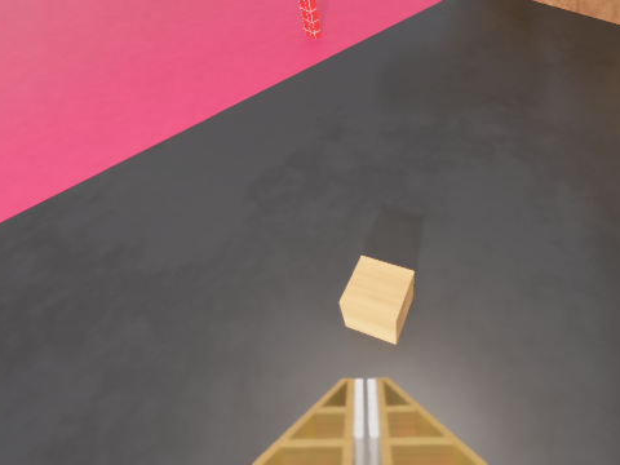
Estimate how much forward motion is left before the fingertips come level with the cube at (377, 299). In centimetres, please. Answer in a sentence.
Ignoring sideways offset, the cube at (377, 299) is ahead of the fingertips along the tool axis by 12.9 centimetres.

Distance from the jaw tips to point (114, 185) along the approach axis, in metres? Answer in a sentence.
The along-axis distance from the fingertips to point (114, 185) works out to 0.282 metres.

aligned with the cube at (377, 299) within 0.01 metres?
Nope.

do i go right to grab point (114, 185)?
Nope.

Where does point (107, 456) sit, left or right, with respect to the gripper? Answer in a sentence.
Point (107, 456) lies to the gripper's left.

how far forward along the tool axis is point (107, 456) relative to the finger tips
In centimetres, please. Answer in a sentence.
To be level with point (107, 456), the gripper must still advance 10.5 centimetres.

